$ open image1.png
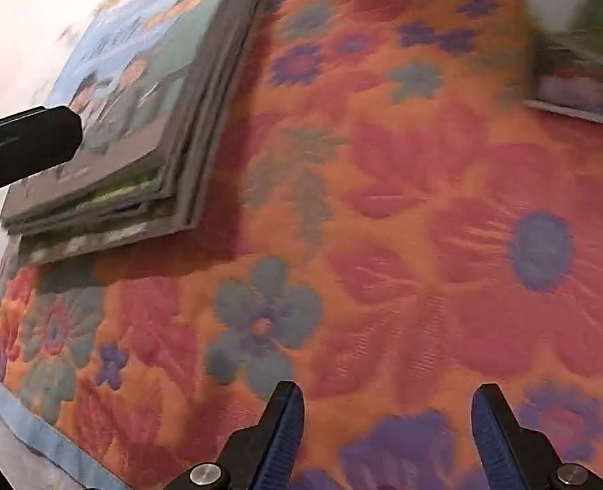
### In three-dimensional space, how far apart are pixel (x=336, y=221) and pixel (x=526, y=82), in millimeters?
126 mm.

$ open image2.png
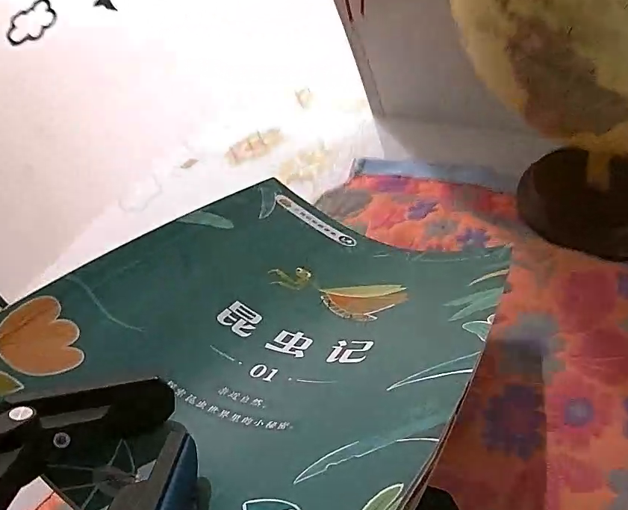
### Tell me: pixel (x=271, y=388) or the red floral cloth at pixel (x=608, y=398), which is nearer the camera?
Pixel (x=271, y=388).

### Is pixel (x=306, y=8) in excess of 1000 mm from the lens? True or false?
True.

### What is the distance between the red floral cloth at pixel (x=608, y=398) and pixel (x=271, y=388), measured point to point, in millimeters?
187 mm.

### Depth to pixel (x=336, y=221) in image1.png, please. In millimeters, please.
193 mm.

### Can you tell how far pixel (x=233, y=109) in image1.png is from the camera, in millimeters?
252 mm.

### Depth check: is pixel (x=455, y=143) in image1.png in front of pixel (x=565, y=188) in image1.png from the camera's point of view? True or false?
False.

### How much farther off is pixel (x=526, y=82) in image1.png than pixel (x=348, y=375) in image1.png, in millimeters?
25 mm.

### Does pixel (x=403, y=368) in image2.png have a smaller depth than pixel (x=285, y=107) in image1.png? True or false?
True.

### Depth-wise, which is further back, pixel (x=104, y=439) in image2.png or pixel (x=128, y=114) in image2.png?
Pixel (x=128, y=114) in image2.png.

